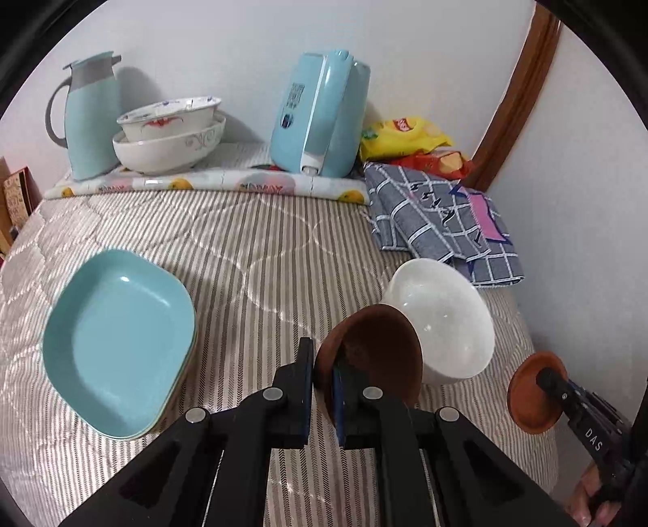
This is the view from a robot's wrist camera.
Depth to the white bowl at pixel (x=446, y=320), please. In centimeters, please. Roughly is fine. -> It's roughly 24 cm from the lens.
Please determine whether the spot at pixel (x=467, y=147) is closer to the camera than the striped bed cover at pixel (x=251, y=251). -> No.
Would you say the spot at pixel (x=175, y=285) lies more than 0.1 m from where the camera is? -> Yes.
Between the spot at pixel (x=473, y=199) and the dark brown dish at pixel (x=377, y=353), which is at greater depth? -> The more distant is the spot at pixel (x=473, y=199).
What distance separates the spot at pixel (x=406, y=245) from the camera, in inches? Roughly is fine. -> 12 in or so.
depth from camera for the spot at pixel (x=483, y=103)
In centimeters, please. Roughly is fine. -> Close to 37 cm.
